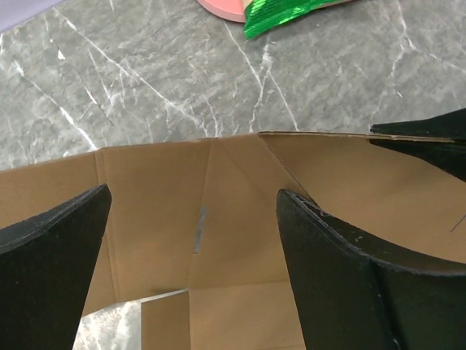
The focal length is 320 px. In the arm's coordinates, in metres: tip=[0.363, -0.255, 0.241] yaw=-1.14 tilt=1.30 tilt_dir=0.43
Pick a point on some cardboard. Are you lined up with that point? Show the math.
Cardboard: pixel (219, 183)
Spot straight below the gripper: (196, 234)
Error right in the picture: about 0.015 m
Error up in the picture: about 0.024 m
Picture right, in the arm's axes = (cos(yaw), sin(yaw)) = (cos(-1.14), sin(-1.14)) = (0.418, -0.909)
Picture up, in the arm's axes = (-sin(yaw), cos(yaw)) = (0.909, 0.418)
Move = error right * picture right + error up * picture up = 0.015 * (0.418, -0.909) + 0.024 * (0.909, 0.418) = (0.028, -0.004) m
Target = tip + move = (0.363, -0.255) + (0.028, -0.004) = (0.391, -0.259) m
Length of the move = sqrt(0.028^2 + (-0.004)^2) = 0.028 m
Lined up (within 0.02 m)? 0.028 >= 0.02, so no
